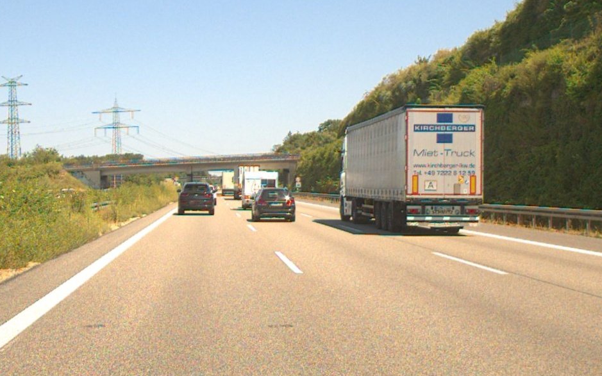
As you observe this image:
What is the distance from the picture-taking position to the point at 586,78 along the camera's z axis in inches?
1774

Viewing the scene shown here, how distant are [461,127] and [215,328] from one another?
22.5 metres

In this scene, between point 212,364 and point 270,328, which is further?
point 270,328

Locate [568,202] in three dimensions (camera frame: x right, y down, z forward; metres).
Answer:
(11.18, 0.58, 44.27)

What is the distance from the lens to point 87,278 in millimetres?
17101

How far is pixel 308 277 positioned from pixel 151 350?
8.52m

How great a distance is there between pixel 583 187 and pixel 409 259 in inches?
901

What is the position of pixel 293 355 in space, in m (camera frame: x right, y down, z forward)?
(-0.07, 1.48, 9.56)

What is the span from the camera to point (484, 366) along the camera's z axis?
9.10m

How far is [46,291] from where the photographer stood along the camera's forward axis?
14.9 m

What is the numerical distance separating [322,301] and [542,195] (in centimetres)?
3404

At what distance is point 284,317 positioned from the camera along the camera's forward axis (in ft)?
40.4

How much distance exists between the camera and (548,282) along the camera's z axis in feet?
57.2

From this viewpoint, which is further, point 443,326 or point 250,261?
point 250,261

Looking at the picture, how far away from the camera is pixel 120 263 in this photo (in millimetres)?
20495

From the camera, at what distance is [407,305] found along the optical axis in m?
13.8

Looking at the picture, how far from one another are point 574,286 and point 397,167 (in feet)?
61.5

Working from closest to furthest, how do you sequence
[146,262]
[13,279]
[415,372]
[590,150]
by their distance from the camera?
[415,372] → [13,279] → [146,262] → [590,150]

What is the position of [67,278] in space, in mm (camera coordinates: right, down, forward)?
(-3849, 1430, 16877)

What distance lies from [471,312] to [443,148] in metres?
19.8

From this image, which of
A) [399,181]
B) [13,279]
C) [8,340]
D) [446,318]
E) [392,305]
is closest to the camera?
[8,340]

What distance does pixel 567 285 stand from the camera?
16.9m

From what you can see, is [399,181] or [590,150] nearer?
[399,181]
